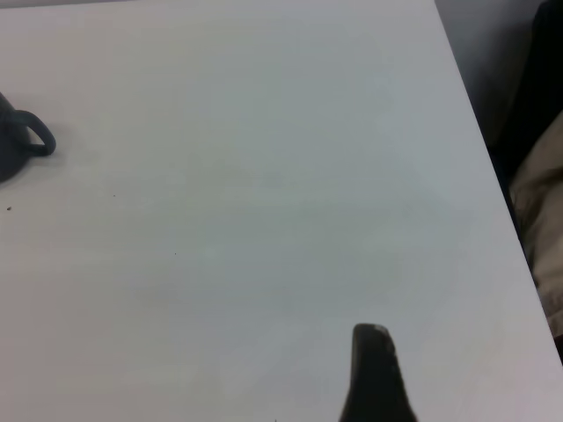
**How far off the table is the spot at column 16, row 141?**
3.6 centimeters.

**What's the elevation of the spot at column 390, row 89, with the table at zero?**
0.0 centimeters.

